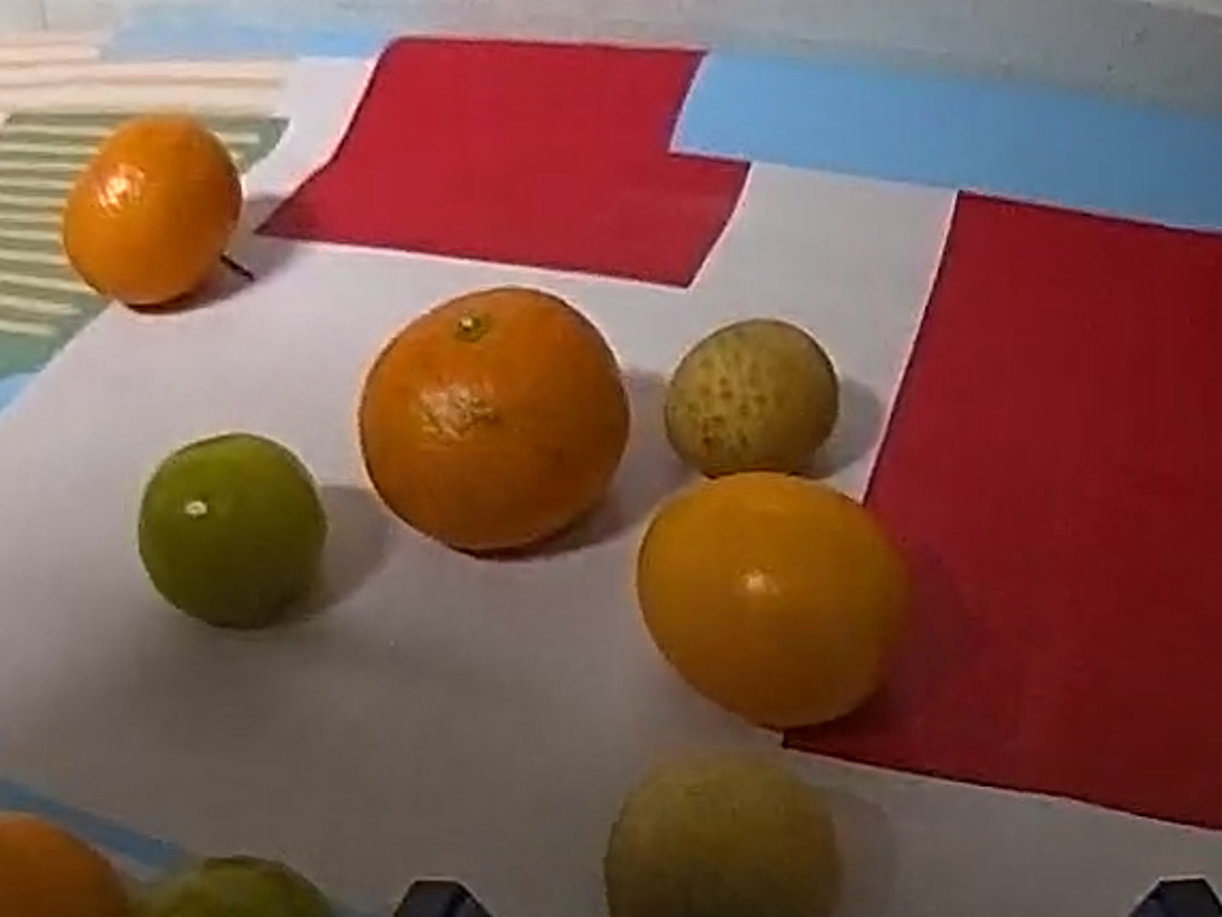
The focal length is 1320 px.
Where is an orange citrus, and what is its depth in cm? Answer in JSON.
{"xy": [770, 588], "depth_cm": 16.4}
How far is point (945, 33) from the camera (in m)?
0.30
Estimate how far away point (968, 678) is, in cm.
18.7
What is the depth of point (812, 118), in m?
0.29
